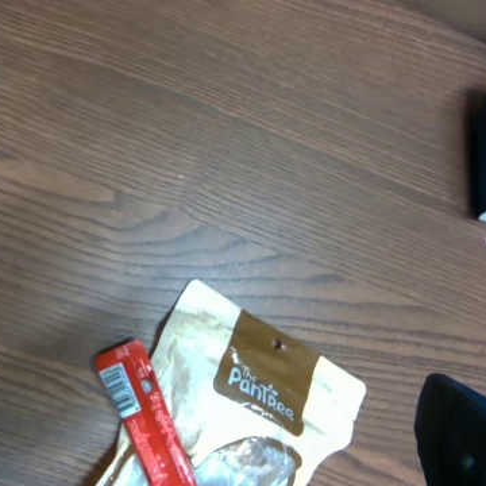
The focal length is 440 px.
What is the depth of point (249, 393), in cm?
28.6
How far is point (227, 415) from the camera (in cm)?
28.0
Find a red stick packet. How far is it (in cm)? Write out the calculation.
Position in the image: (123, 363)
Endpoints: (127, 429), (166, 410)
Apparent span = sqrt((166 - 127)^2 + (429 - 410)^2) = 43 px
Actual span: about 2.7 cm
Distance = focal length * actual span / apparent span = 440 * 2.7 / 43 = 27.6 cm
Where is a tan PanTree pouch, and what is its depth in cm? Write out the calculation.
Position in the image: (263, 402)
Endpoints: (153, 354), (324, 458)
Apparent span = sqrt((324 - 153)^2 + (458 - 354)^2) = 200 px
Actual span: about 13.8 cm
Distance = focal length * actual span / apparent span = 440 * 13.8 / 200 = 30.4 cm
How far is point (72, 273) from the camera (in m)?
0.297
